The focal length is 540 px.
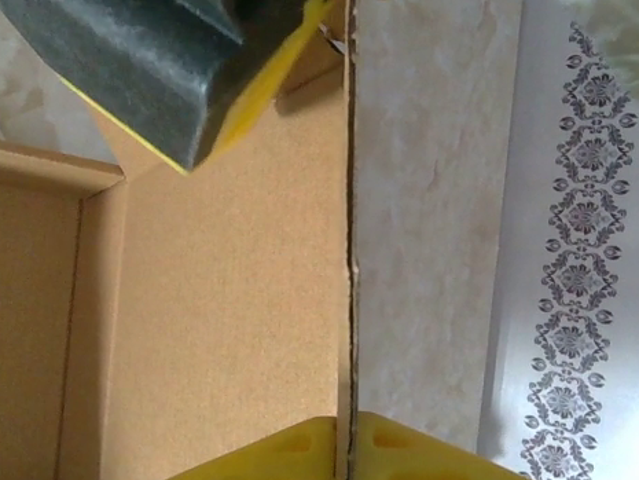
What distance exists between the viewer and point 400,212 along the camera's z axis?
43.3cm

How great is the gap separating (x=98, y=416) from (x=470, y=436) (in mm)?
412

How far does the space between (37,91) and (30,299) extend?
97mm

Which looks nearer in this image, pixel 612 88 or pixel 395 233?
pixel 395 233

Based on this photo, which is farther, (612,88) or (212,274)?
(612,88)

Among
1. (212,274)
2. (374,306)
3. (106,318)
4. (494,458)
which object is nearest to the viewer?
(212,274)

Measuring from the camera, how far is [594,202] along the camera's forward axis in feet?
1.633

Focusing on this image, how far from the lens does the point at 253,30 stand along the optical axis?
0.063 meters

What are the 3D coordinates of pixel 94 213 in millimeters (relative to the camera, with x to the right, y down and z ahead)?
(-109, -13, 263)

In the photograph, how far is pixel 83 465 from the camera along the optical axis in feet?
0.803

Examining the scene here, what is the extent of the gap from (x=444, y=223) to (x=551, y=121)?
6.57 inches

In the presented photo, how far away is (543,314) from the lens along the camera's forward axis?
20.93 inches

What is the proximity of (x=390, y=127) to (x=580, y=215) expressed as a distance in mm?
223

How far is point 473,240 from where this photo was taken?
50.7 centimetres

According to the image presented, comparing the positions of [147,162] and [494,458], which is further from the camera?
[494,458]

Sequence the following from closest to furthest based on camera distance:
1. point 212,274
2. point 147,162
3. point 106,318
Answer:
1. point 212,274
2. point 147,162
3. point 106,318

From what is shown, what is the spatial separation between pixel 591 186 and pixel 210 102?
1.683 ft

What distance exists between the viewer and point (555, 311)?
1.715 feet

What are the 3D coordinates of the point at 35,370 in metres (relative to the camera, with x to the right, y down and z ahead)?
(-0.133, 0.061, 0.255)

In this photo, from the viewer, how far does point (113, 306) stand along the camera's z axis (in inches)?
9.52

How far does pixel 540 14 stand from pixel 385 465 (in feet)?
1.874

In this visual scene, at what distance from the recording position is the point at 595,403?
1.619ft

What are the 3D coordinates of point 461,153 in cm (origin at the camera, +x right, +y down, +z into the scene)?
(12.6, -7.7, 47.9)
